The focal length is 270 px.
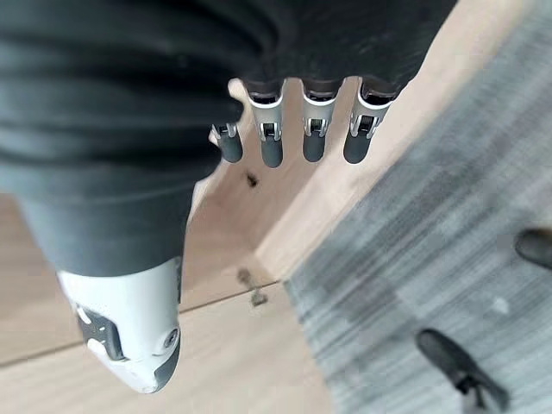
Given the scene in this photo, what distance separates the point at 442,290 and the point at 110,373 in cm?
61.5

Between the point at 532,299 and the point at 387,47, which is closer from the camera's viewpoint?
the point at 387,47

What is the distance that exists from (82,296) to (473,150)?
66.2 centimetres

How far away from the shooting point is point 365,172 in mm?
584

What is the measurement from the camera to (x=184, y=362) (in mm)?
447

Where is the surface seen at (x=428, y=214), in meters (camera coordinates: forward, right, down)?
(0.574, 0.348, -0.013)

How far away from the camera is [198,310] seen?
20.33 inches

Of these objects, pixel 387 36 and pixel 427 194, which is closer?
pixel 387 36

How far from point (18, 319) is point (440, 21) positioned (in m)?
0.481

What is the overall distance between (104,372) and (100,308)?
39.5 cm

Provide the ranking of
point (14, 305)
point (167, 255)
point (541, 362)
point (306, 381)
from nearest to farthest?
point (167, 255) < point (14, 305) < point (541, 362) < point (306, 381)

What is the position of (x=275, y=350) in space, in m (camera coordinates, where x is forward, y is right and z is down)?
(0.614, 0.027, 0.295)

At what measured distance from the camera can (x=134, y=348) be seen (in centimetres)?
7.2

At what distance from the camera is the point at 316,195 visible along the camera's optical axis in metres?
0.646

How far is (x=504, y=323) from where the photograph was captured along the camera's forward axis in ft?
1.658

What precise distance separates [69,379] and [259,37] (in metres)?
0.436

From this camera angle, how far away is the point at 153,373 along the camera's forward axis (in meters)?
0.087

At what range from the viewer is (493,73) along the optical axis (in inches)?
19.61

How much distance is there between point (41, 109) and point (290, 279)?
76.0cm

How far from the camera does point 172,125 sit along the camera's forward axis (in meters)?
0.050

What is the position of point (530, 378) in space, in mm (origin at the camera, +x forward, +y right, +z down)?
(481, 487, 289)

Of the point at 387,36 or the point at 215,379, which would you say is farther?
the point at 215,379

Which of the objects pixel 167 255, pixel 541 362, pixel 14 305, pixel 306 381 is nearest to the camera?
pixel 167 255
